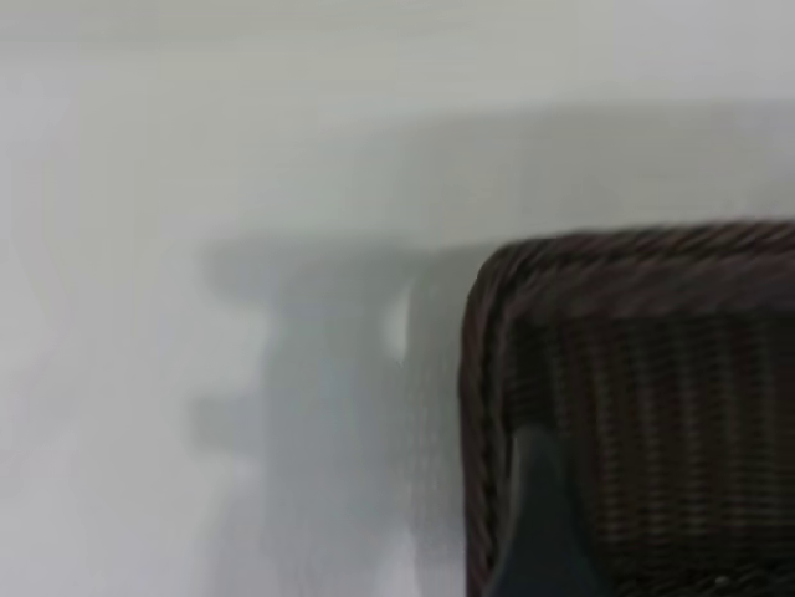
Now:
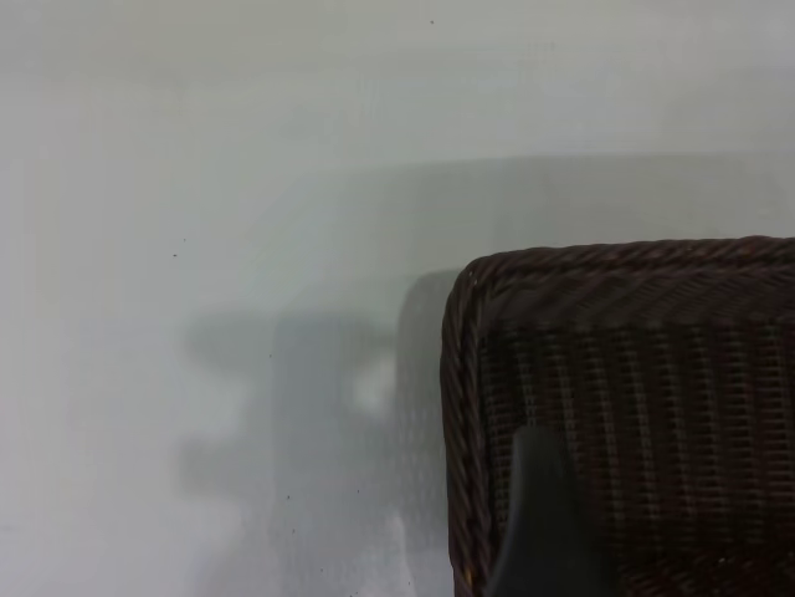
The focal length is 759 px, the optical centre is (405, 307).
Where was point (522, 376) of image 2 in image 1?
[552, 371]
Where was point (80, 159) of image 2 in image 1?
[37, 113]
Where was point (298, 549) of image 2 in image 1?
[294, 563]
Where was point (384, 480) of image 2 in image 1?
[391, 487]
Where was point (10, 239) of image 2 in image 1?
out of view
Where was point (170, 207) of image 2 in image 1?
[144, 169]
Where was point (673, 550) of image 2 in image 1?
[719, 569]
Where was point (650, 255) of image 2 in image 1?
[717, 240]
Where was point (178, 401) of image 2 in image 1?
[156, 396]
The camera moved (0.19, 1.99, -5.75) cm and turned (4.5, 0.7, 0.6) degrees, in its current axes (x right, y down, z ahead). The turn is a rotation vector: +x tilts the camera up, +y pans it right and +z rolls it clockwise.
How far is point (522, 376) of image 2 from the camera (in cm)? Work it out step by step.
Same point in image 1: (552, 371)
Lens distortion: small
Corrected for the turn = (552, 371) rotated by (-4.5, -0.7, -0.6) degrees = (545, 430)
Parallax in y = 430 - 376 = 54 px
Pixels from centre = 430 - 307 = 123 px
Depth = (focal length * move down - pixels from centre * move ahead) / parallax = (759 * 1.99 - 123 * (-5.75)) / 54 = (1510.41 - (-707.25)) / 54 = 2217.66 / 54 = 41.1 cm
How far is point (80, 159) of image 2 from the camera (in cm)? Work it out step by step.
Same point in image 1: (37, 113)
Lens distortion: small
Corrected for the turn = (37, 113) rotated by (-4.5, -0.7, -0.6) degrees = (30, 178)
Parallax in x = 30 - 80 = -50 px
Pixels from centre = 30 - 405 = -375 px
Depth = (focal length * move right - pixels from centre * move ahead) / parallax = (759 * 0.19 - (-375) * (-5.75)) / (-50) = (144.21 - 2156.25) / (-50) = -2012.04 / (-50) = 40.2 cm
